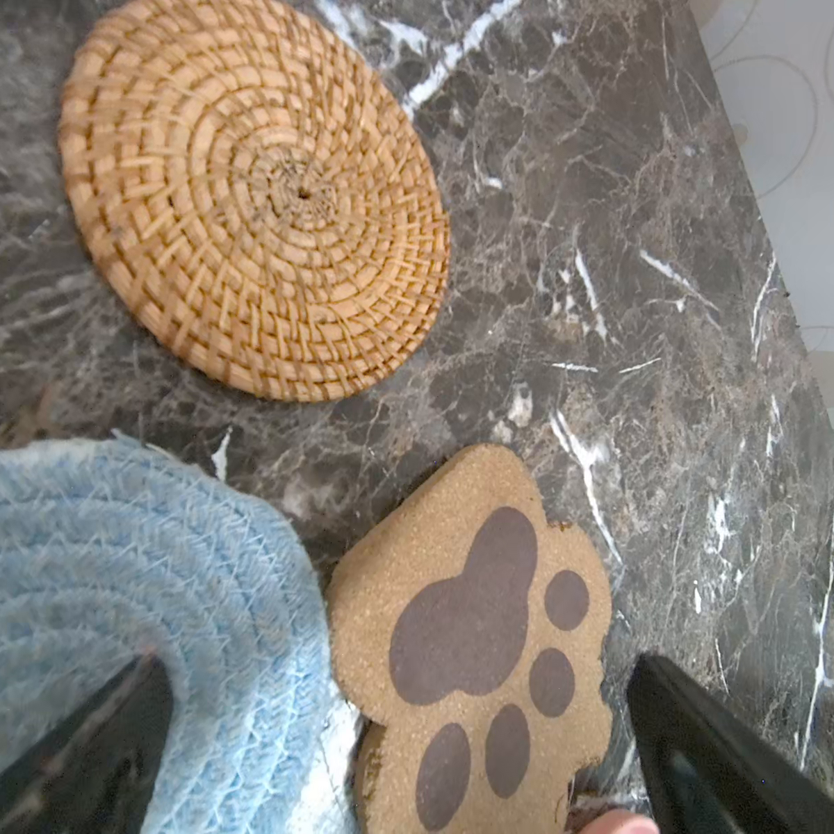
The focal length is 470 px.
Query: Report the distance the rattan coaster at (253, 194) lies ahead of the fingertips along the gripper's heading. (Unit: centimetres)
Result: 7.2 centimetres.
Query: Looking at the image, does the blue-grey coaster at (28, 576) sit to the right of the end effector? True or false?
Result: False.
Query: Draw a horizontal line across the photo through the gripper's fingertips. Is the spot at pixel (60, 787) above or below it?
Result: Below.
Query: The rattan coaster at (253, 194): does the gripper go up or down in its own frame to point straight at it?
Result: Up.
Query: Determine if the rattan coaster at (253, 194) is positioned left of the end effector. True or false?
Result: True.
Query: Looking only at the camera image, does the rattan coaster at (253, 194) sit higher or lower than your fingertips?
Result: Higher.
